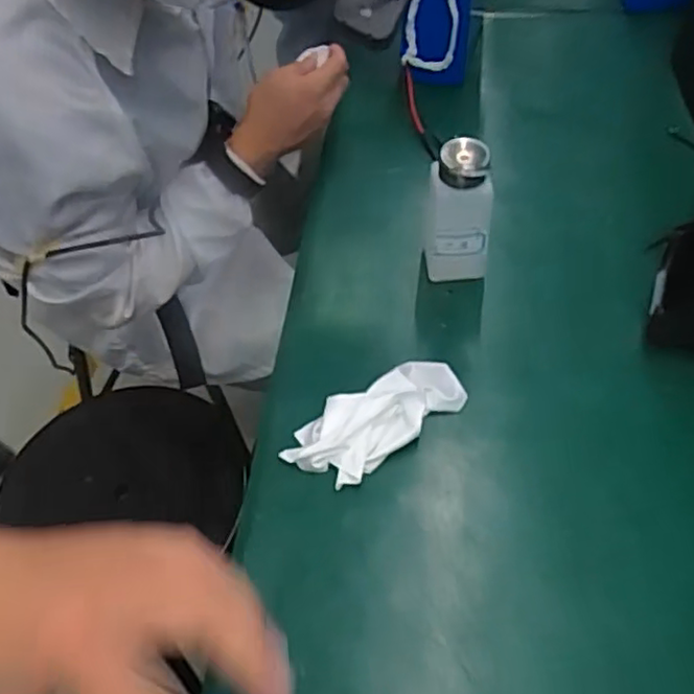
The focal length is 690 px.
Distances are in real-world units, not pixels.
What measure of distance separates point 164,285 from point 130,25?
0.25 metres

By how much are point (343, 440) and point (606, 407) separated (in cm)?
22.7

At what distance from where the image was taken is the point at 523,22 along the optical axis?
0.87 metres

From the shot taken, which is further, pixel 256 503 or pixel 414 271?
pixel 414 271

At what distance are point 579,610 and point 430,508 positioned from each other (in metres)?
0.12

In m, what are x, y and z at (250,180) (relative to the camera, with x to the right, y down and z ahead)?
(-0.101, -0.173, 0.713)

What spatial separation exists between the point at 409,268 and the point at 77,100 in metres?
0.32

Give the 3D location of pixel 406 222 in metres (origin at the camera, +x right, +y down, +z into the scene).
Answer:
(0.059, -0.125, 0.684)

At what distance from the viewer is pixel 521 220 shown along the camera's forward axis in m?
0.69

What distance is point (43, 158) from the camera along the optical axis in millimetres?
548

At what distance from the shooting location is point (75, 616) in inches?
10.93

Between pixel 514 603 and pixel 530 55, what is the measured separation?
2.109 feet

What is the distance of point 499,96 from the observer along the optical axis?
0.80 meters

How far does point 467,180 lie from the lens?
1.810ft

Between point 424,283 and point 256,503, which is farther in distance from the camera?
point 424,283

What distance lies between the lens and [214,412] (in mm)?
929

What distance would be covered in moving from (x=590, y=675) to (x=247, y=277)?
1.982 feet

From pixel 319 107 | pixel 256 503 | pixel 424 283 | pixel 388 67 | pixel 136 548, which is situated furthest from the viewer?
pixel 388 67

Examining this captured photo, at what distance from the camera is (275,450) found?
0.55m

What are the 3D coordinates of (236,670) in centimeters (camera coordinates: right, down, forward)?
(-4.6, 13.5, 28.6)

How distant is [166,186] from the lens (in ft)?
2.29

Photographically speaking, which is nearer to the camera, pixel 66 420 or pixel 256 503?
pixel 256 503

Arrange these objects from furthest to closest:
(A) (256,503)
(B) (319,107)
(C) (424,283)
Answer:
(B) (319,107), (C) (424,283), (A) (256,503)
